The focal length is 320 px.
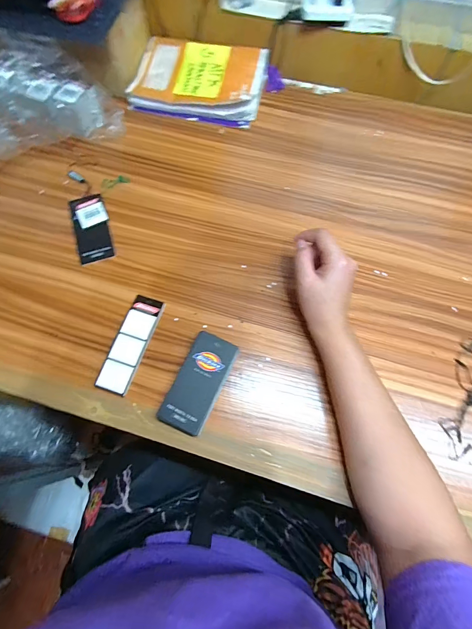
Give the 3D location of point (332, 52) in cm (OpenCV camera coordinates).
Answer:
(15.5, -42.2, 51.6)

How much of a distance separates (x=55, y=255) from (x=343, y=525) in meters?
0.535

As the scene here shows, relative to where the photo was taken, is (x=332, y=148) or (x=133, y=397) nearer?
(x=133, y=397)

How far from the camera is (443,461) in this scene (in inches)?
13.95

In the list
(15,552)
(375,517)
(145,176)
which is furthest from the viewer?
(15,552)

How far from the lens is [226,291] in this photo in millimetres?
415

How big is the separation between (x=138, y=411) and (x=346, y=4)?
63.8 cm

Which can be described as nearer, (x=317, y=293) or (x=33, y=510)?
(x=317, y=293)

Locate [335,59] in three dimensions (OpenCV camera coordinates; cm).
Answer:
(16.2, -41.6, 52.1)

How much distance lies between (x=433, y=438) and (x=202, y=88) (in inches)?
23.76

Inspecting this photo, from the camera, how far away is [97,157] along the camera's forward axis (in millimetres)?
484

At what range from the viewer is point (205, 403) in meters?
0.353

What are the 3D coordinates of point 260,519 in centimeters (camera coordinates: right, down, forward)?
(3.1, 26.1, 40.8)

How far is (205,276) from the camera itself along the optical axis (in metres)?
0.421

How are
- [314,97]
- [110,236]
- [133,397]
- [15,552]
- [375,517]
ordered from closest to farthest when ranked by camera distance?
[375,517], [133,397], [110,236], [314,97], [15,552]

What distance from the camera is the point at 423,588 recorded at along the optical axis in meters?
0.236

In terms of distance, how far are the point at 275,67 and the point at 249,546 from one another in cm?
72.0

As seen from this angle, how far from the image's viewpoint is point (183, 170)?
491 mm

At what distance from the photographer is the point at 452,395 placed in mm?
373

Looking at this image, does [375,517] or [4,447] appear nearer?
[375,517]

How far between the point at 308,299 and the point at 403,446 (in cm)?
16.7

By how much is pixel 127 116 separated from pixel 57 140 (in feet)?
0.372

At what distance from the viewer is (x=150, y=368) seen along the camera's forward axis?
375 mm
